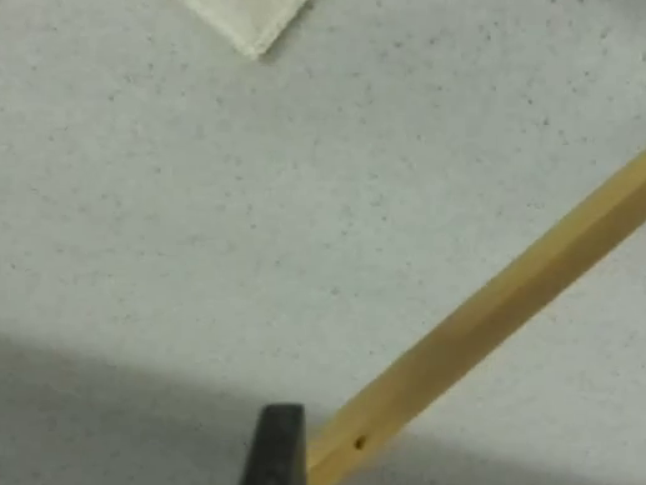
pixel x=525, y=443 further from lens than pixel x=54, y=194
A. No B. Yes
B.
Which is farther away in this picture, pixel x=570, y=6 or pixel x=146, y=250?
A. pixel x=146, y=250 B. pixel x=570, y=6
A.
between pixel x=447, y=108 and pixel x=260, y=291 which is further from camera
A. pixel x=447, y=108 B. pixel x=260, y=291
B.
